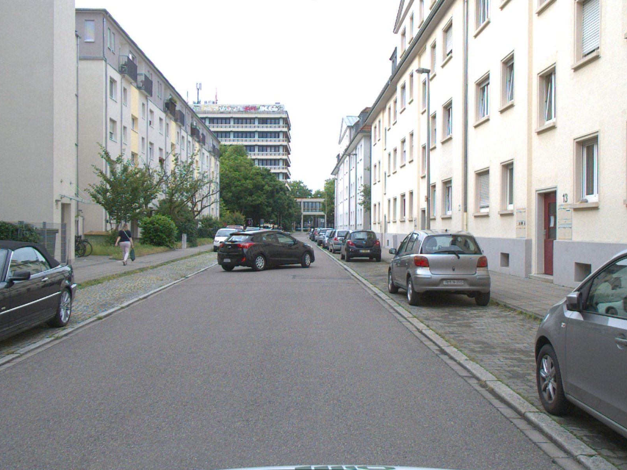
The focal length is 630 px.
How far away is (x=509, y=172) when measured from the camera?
65.2 ft

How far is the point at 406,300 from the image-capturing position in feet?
45.0

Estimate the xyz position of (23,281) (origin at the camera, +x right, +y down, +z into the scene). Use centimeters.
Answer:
(-404, 61, 880)

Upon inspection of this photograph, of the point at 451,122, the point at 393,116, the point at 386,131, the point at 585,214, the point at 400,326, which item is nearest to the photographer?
the point at 400,326

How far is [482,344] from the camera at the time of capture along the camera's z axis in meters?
8.61

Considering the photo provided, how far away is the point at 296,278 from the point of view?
19054 mm

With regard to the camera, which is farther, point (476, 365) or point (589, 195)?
point (589, 195)

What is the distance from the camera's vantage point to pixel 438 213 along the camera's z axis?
27847 mm

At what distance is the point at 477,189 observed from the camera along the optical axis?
2282cm

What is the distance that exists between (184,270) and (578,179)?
49.2 ft

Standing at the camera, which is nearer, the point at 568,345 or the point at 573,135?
the point at 568,345

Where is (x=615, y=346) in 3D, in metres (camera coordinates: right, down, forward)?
(2.05, 0.72, 4.31)

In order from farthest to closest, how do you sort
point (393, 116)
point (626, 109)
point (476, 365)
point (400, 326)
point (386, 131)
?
point (386, 131) → point (393, 116) → point (626, 109) → point (400, 326) → point (476, 365)

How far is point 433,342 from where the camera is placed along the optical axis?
8882 millimetres

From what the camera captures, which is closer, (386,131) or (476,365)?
(476,365)

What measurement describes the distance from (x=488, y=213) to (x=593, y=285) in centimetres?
1670

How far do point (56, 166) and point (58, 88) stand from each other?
2.77 meters

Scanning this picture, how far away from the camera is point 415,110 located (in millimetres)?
33333

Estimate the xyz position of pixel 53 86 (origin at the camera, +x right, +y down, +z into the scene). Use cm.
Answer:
(-948, -518, 2304)

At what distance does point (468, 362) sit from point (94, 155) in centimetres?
3899

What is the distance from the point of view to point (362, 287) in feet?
54.9

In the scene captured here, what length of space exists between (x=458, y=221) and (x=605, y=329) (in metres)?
20.4

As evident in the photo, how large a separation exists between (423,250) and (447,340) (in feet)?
13.6
